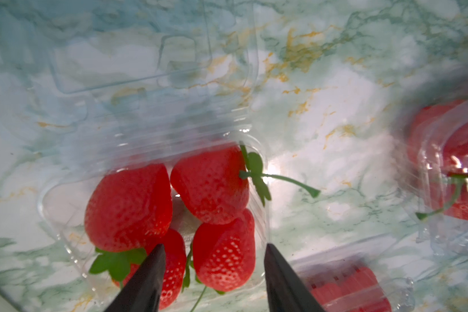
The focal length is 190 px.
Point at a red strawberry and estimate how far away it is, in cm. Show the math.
Location: (128, 209)
Opposite edges: (84, 219), (171, 200)
Size in the image = sqrt((171 - 84)**2 + (219 - 200)**2) = 89 px
Physical size ~ 4.3 cm
Distance = focal length * physical size / size in the image = 190 * 4.3 / 89 = 9.2 cm
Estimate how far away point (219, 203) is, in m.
0.089
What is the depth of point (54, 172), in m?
0.106
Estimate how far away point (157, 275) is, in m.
0.083
